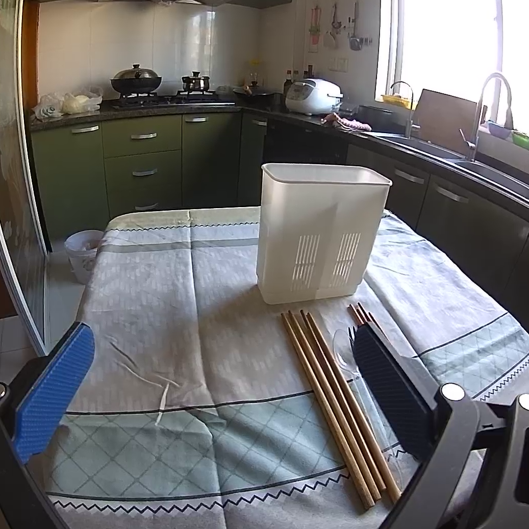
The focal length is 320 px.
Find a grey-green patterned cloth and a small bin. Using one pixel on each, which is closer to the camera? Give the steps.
Grey-green patterned cloth: at (193, 449), depth ≈ 20.9 cm
Small bin: at (320, 214), depth ≈ 31.3 cm
Comparison: 20.9 < 31.3
Closer: grey-green patterned cloth
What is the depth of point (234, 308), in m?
0.37
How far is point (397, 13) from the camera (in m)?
1.30
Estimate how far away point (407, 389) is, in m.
0.07
